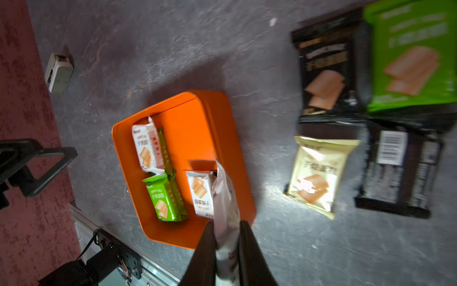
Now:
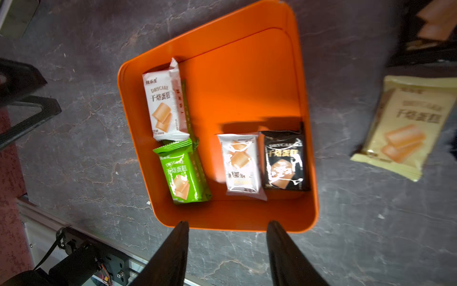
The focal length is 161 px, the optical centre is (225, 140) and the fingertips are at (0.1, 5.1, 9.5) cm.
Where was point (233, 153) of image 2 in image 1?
[195, 186]
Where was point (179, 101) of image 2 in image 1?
[156, 145]
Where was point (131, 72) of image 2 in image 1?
[123, 127]
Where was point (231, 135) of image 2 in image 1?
[192, 172]
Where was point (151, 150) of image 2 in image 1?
[141, 180]
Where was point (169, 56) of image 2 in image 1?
[147, 114]
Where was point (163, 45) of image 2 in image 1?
[142, 111]
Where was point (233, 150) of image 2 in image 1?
[195, 184]
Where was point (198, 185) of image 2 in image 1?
[173, 208]
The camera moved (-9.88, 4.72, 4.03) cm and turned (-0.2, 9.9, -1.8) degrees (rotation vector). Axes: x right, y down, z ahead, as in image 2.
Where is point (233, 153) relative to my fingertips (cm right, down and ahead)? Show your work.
Same point in image 1: (195, 186)
Lens distortion: small
Without the rotation = (195, 186) rotated by (0.2, -9.9, 1.8) degrees = (163, 186)
Parallax in x = 163 − 233 = -70 px
Pixels from centre = 163 − 225 = -62 px
Depth = (focal length × move right − pixels from centre × move ahead) ÷ parallax = (161 × (-9.88) − (-62) × 4.03) ÷ (-70) = (-1590.68 − (-249.86)) ÷ (-70) = -1340.82 ÷ (-70) = 19.2 cm
Right of the camera = (x − centre x) × depth ÷ focal length = (233 − 225) × 19.2 ÷ 161 = 1.0 cm
Down from the camera = (y − centre y) × depth ÷ focal length = (153 − 140) × 19.2 ÷ 161 = 1.6 cm
From the fingertips = (right, down, depth) − fingertips = (1.0, 1.6, 19.2) − (0.1, 5.1, 9.5) = (0.9, -3.5, 9.7) cm
Between the fingers? no
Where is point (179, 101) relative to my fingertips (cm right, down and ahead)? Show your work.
Same point in image 1: (156, 145)
Lens distortion: small
Without the rotation = (156, 145) rotated by (0.2, -9.9, 1.8) degrees = (120, 142)
Parallax in x = 120 − 179 = -59 px
Pixels from centre = 120 − 225 = -105 px
Depth = (focal length × move right − pixels from centre × move ahead) ÷ parallax = (161 × (-9.88) − (-105) × 4.03) ÷ (-59) = (-1590.68 − (-423.15)) ÷ (-59) = -1167.53 ÷ (-59) = 19.8 cm
Right of the camera ≈ -5.7 cm
Down from the camera ≈ -4.5 cm
From the fingertips = (right, down, depth) − fingertips = (-5.7, -4.5, 19.8) − (0.1, 5.1, 9.5) = (-5.8, -9.6, 10.3) cm
Between the fingers? no
